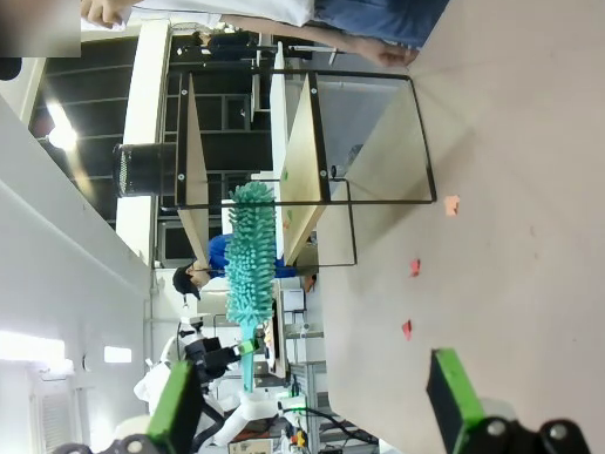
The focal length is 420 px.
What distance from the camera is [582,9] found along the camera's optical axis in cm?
25.7

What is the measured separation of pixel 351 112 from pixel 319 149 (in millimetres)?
1841

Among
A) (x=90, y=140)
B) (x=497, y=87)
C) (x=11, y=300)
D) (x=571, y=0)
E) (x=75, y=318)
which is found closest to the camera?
(x=571, y=0)

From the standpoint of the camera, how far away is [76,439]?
9.120ft

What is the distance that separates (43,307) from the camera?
2.632m

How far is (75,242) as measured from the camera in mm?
3263

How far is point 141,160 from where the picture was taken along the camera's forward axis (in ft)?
1.807

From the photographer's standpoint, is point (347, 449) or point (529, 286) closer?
point (529, 286)

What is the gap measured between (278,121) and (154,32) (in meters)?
4.731

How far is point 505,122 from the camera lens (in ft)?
1.273

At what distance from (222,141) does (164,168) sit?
17.656 ft

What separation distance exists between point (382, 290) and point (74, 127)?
5.943m

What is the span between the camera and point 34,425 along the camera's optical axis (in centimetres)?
218.0

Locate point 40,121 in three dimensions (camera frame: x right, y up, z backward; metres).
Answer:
(-3.887, 1.622, -5.331)

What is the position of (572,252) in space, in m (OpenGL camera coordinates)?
(0.223, -0.019, -0.299)

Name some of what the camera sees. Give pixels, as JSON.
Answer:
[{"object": "shelf", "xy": [304, 157]}]

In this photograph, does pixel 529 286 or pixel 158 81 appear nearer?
pixel 529 286

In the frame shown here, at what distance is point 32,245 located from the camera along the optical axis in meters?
2.540
